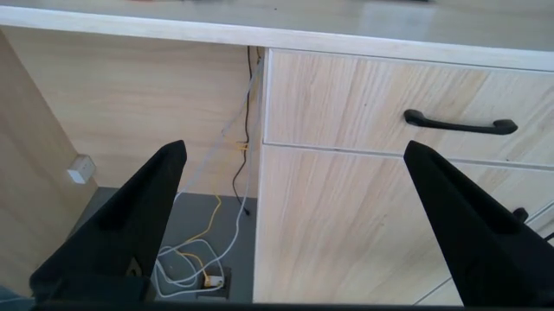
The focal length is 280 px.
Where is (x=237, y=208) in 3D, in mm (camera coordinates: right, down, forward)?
(-171, 168, 1270)

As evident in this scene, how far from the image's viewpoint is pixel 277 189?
446mm

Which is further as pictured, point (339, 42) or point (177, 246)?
point (177, 246)

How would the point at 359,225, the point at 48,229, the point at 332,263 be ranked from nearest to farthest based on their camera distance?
the point at 359,225, the point at 332,263, the point at 48,229

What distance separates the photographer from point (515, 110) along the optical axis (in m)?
0.321

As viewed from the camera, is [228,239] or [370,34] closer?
[370,34]

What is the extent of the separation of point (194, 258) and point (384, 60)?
1057 mm

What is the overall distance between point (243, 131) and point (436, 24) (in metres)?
0.788

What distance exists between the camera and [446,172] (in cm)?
11.1

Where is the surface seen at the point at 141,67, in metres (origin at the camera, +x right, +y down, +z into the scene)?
(-0.407, -0.307, 0.877)

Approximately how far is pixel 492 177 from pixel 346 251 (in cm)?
29.1

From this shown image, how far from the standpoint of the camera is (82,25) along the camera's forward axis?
235mm

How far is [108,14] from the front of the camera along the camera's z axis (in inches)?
9.12

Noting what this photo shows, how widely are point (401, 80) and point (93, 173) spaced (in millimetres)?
1319

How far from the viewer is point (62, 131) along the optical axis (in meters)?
1.069

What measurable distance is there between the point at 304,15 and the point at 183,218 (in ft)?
3.576

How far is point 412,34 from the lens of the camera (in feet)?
0.863

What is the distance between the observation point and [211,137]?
3.483 feet

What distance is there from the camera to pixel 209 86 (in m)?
0.906

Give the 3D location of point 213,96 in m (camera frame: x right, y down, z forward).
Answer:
(-0.203, -0.232, 0.930)

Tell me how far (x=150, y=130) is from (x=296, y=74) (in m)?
0.902

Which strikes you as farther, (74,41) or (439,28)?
(74,41)

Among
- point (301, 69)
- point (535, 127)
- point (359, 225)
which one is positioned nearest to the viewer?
point (301, 69)
